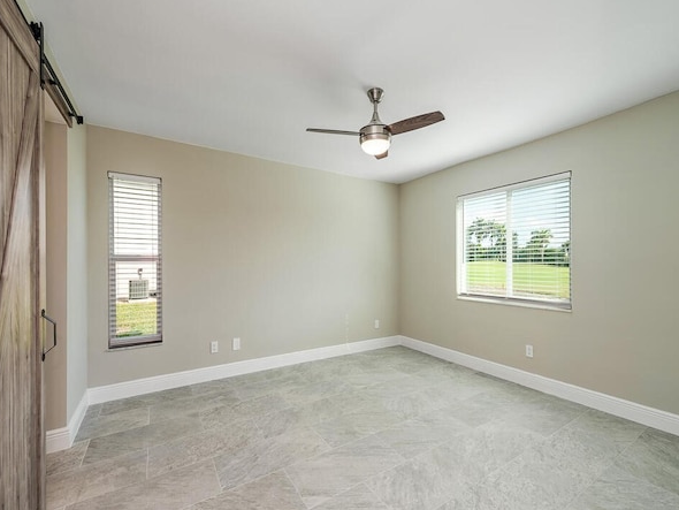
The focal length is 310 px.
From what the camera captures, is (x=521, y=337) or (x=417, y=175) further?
(x=417, y=175)

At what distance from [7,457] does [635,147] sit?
445 centimetres

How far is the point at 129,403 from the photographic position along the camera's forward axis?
2.96m

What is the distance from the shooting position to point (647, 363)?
2.58 metres

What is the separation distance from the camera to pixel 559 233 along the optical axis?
3216mm

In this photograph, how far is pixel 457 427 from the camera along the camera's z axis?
255cm

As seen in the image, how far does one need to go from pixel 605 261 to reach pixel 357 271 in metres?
2.93

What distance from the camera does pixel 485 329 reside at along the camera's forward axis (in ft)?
12.6

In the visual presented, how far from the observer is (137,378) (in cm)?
317

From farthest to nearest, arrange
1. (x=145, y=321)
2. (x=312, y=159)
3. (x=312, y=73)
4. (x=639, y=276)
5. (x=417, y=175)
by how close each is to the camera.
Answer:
(x=417, y=175)
(x=312, y=159)
(x=145, y=321)
(x=639, y=276)
(x=312, y=73)

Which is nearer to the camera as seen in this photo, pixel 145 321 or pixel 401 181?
pixel 145 321

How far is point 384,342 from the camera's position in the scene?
5.02m

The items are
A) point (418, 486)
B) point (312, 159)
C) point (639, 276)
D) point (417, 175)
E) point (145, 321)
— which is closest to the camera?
point (418, 486)

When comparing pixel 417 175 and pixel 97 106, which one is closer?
pixel 97 106

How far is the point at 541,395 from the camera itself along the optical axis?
3.15 metres

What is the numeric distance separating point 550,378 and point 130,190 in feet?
15.6

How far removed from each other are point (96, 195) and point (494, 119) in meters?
3.84

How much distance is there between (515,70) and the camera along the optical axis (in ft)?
7.22

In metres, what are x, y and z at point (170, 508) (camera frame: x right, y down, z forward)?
(-0.93, 1.40, 1.68)

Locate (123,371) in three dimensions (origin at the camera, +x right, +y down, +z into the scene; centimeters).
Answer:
(-218, 118, 311)

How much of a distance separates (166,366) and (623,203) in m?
4.70

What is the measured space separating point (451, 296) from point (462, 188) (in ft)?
4.83

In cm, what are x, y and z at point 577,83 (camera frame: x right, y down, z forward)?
(177, -128, 236)
